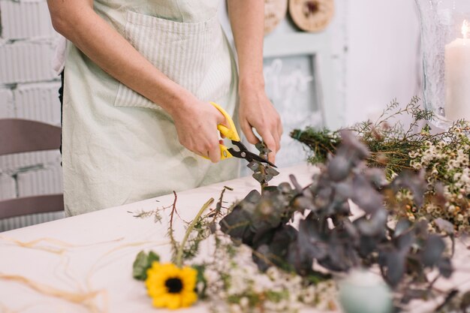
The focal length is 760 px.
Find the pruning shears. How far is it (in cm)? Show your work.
Location: (235, 141)
Opposite edges: (210, 103), (272, 167)
Size in pixels = sqrt((272 - 210)^2 + (167 - 103)^2) = 89 px
Real size ≈ 17.0 cm
Depth = focal length * real size / size in pixels = 760 * 17.0 / 89 = 145.2 cm
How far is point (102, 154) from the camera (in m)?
1.487
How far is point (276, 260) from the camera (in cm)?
110.4
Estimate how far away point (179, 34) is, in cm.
150.9
